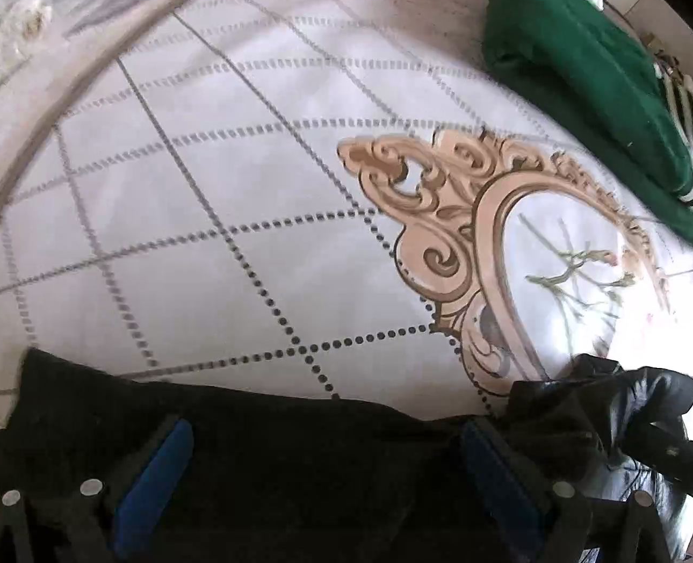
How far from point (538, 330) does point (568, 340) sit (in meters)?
0.027

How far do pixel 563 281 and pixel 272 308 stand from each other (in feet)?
0.535

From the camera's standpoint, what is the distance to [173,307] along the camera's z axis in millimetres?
120

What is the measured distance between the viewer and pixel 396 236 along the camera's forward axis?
149 mm

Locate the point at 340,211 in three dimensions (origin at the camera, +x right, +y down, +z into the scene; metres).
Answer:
(-0.002, -0.031, 0.145)

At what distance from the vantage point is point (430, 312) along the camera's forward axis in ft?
0.472

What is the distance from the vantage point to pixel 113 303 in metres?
0.115

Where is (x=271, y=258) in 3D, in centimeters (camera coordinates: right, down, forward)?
(-3.1, -1.0, 13.3)

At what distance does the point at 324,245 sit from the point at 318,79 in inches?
4.01

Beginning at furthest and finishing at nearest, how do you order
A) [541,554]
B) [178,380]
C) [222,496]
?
[178,380], [222,496], [541,554]

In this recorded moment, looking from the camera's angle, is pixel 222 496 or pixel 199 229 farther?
pixel 199 229

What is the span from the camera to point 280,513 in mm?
95

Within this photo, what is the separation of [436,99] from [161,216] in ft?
0.540

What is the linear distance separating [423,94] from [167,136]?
0.144 m

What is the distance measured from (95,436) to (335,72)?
21.4 centimetres

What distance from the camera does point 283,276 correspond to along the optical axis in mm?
133

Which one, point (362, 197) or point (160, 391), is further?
point (362, 197)

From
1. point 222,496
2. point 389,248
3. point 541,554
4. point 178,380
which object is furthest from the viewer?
point 389,248

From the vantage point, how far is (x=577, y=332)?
0.161 meters

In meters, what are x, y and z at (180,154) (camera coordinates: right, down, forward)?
(-0.077, -0.063, 0.136)

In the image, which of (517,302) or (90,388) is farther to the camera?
(517,302)

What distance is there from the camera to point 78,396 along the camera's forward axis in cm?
9.2

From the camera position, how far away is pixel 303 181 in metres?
0.144
